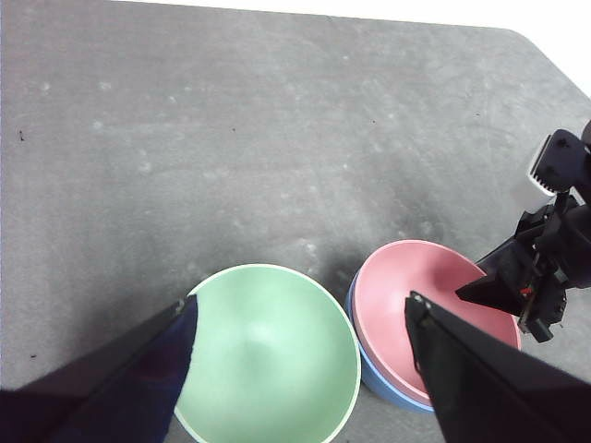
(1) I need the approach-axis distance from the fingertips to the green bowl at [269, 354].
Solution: around 19.6 cm
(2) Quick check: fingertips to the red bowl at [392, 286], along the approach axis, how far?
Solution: around 26.3 cm
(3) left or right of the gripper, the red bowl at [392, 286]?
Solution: right
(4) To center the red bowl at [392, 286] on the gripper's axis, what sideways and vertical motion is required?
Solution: right by 9.2 cm, down by 14.0 cm
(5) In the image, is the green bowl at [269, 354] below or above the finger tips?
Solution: below
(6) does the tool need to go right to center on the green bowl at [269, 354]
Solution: no
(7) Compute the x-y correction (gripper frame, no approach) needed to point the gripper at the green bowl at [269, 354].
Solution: left by 3.0 cm, down by 17.1 cm
